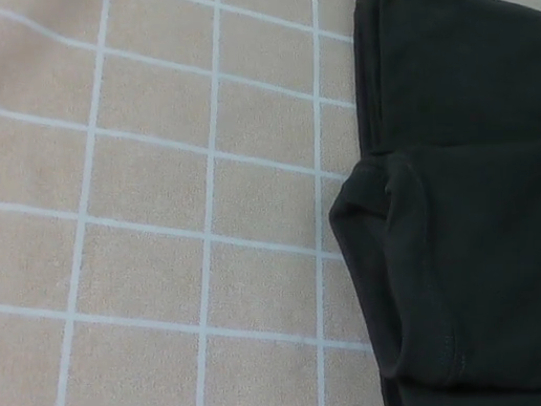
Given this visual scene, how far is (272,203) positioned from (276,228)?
0.01 meters

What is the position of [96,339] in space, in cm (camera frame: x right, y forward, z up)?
(-6.4, 37.1, -5.1)

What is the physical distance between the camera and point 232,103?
0.44 meters

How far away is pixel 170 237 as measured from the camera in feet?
1.31

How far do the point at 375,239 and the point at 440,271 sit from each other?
1.33 inches

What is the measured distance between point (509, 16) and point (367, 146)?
5.25 inches

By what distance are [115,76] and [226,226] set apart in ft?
0.28

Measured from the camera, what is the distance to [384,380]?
389 millimetres

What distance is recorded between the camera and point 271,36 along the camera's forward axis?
47.1 centimetres

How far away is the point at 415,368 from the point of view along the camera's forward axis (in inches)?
15.19

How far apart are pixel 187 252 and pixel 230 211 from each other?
28 millimetres

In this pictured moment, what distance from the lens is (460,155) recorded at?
18.09 inches

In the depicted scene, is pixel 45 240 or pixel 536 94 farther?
pixel 536 94

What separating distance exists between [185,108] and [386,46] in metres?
0.11

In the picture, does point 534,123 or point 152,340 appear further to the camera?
point 534,123

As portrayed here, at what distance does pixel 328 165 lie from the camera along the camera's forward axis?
0.44m

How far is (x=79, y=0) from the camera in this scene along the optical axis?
0.45 meters

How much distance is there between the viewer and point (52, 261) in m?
0.38

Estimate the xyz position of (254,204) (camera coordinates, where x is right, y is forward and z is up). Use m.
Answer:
(-0.007, 0.420, 0.000)

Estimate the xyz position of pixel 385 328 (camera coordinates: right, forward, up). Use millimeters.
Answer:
(48, 396, -53)
